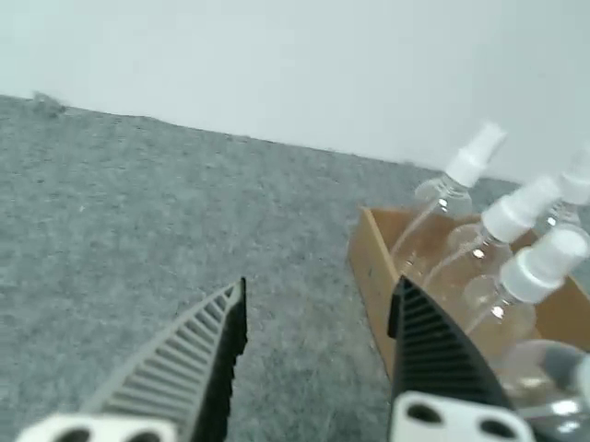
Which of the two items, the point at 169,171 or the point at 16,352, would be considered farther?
the point at 169,171

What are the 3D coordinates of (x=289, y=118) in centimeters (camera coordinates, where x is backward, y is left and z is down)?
(-47.2, 0.6, -12.2)

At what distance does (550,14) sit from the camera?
397mm

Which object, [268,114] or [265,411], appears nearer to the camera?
[265,411]

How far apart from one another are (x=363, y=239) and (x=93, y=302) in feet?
0.67

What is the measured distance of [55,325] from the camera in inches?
10.09

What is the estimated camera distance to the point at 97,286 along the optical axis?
0.920ft

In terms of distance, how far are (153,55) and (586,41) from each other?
17.30 inches

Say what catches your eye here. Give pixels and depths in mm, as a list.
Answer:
- box [369,271]: 326 mm

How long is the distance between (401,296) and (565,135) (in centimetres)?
50.1

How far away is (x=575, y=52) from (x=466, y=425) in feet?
1.60

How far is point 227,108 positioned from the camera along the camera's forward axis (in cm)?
46.3

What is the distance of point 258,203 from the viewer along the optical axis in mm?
373

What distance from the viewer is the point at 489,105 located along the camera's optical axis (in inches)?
18.30

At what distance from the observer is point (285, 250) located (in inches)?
13.43

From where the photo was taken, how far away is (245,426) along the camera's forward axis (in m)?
0.25

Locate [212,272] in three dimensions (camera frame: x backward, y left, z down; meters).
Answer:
(-0.312, 0.061, 0.035)

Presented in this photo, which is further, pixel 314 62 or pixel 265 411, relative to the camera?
pixel 314 62
